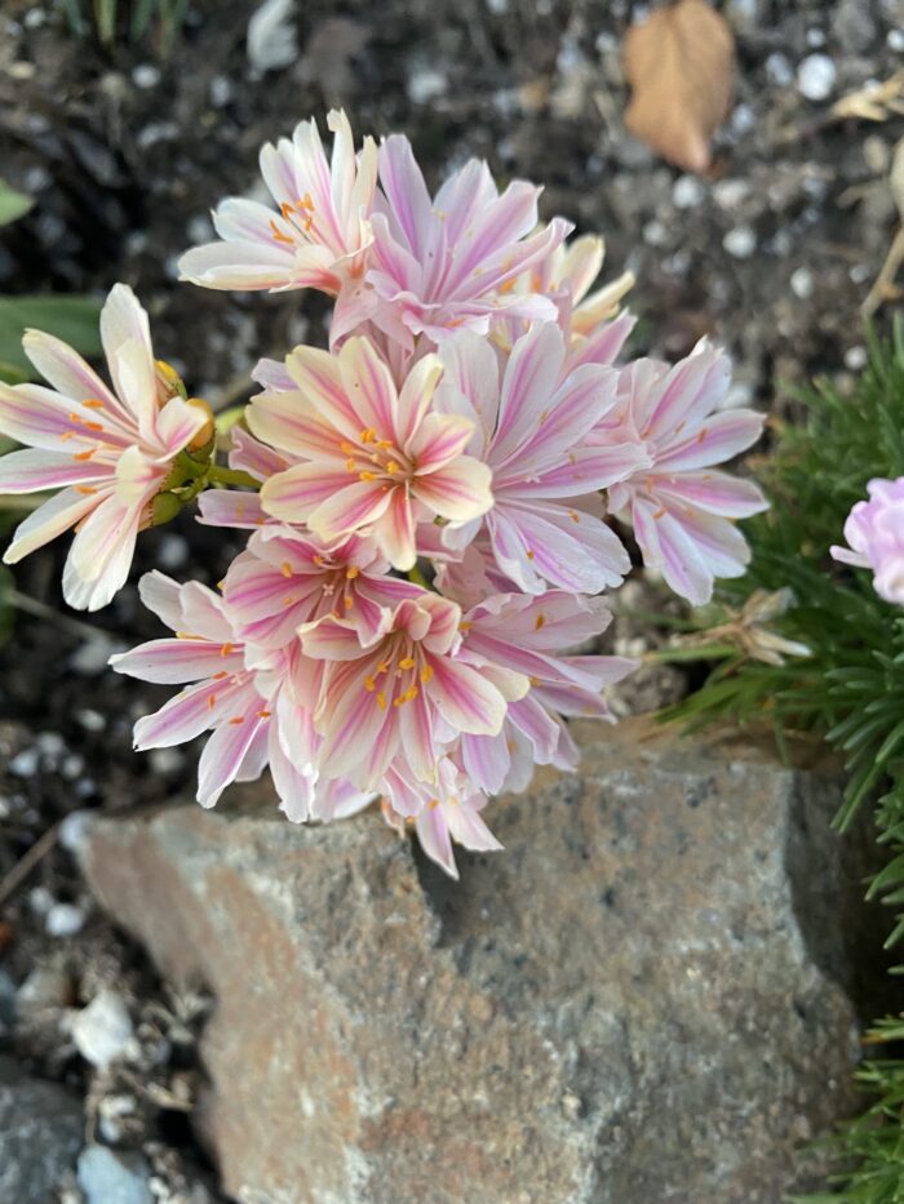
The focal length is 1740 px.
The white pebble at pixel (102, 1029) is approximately 1.0 cm in width.
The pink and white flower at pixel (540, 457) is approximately 3.1 cm in width.
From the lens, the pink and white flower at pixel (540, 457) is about 20.8 cm away.
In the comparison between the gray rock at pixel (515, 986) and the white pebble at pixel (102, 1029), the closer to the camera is the gray rock.
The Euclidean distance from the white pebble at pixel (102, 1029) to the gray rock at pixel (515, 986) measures 8.3 cm.
